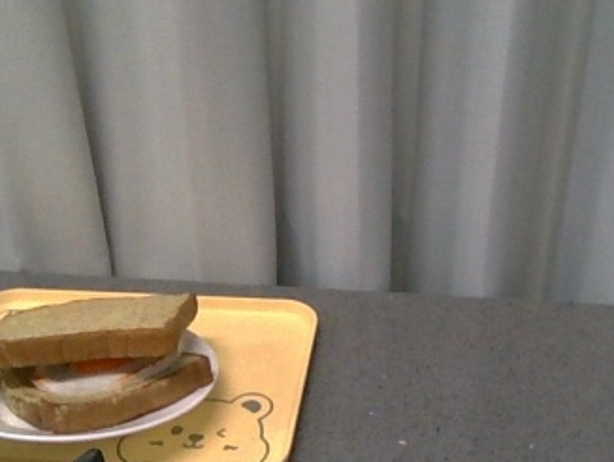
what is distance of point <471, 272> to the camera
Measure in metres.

0.717 m

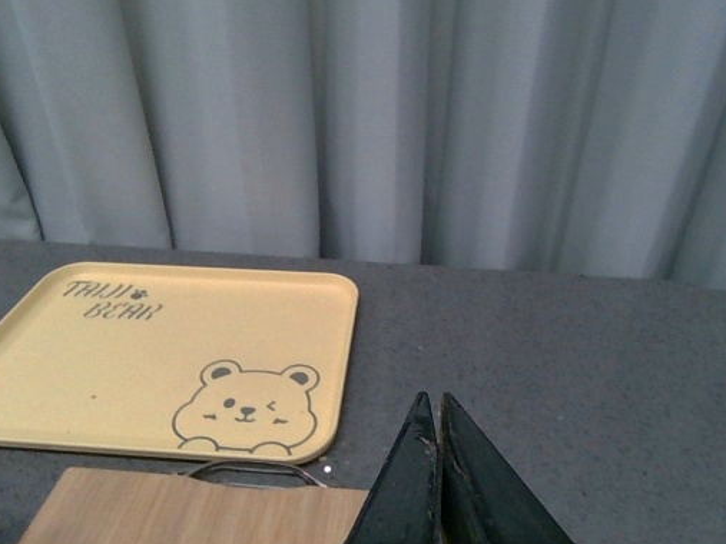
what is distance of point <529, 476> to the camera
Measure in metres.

0.384 m

